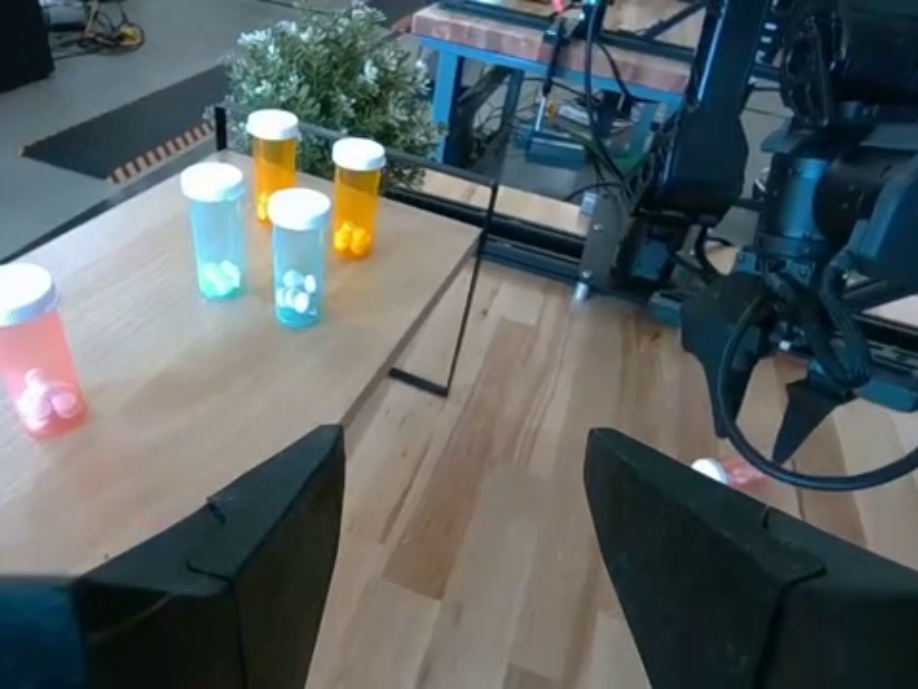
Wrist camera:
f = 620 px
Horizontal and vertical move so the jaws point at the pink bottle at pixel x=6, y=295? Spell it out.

Fourteen centimetres to the left and zero centimetres up

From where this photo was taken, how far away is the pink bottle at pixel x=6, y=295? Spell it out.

Twenty centimetres

